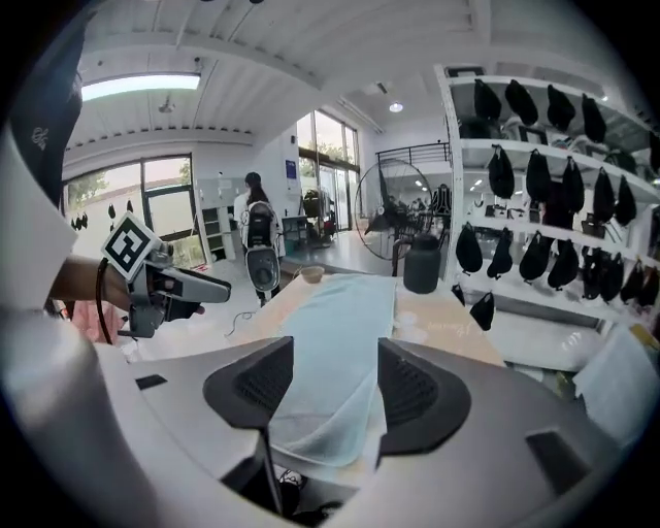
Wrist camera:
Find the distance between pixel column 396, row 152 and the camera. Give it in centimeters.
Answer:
~549.1 centimeters
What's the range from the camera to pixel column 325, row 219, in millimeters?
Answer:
~4275 millimeters
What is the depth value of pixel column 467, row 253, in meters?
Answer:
~0.665 meters
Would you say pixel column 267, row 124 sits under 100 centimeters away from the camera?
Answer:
no
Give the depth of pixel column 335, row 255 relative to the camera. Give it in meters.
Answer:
~2.912 meters
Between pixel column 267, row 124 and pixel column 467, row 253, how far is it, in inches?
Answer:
~139.6 inches
